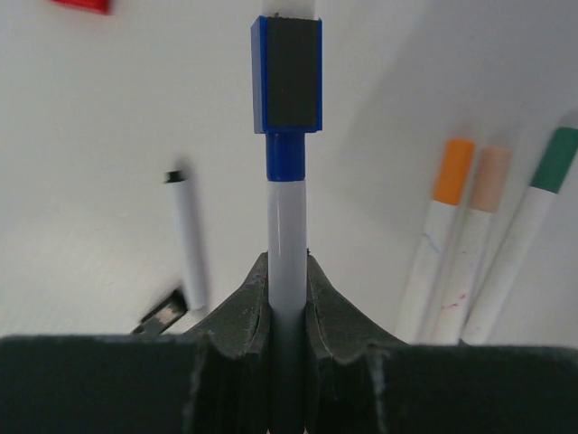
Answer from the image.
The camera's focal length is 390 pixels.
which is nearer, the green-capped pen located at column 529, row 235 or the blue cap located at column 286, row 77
The blue cap

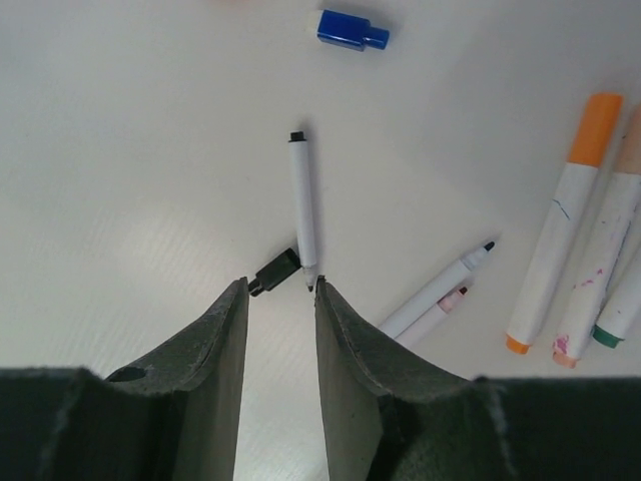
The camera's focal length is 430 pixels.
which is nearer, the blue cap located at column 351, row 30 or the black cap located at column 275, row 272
The blue cap

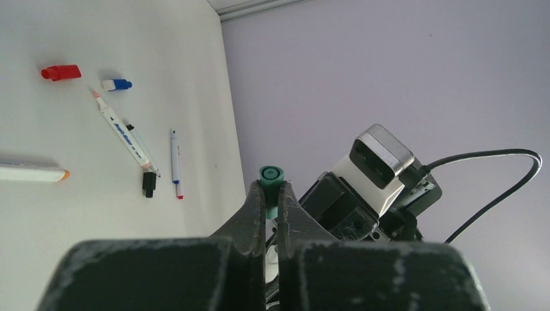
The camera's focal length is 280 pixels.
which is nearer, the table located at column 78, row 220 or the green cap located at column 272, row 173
The green cap

